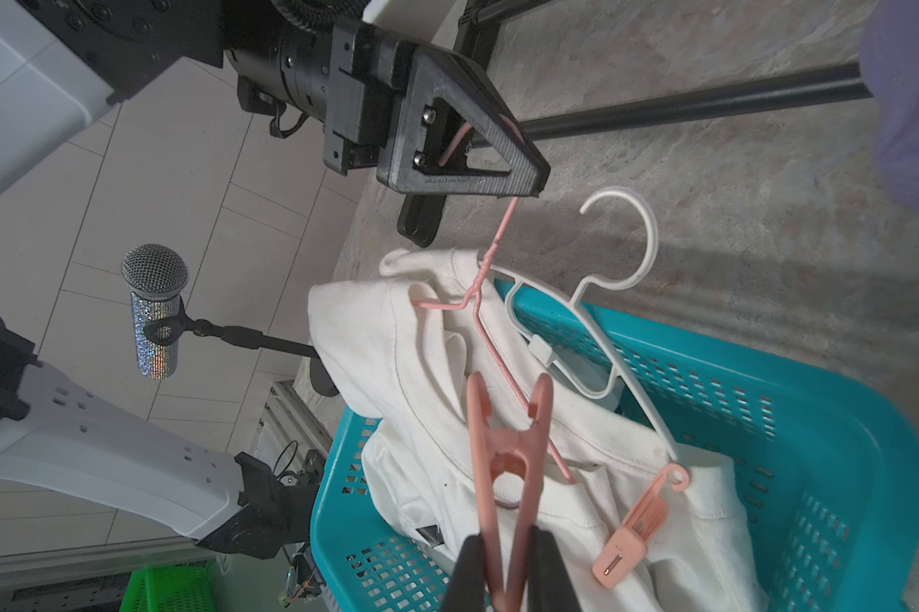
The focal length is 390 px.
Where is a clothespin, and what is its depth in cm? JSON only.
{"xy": [626, 549], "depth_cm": 20.4}
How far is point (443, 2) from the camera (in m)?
0.218
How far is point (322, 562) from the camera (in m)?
0.337
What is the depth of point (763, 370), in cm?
16.4
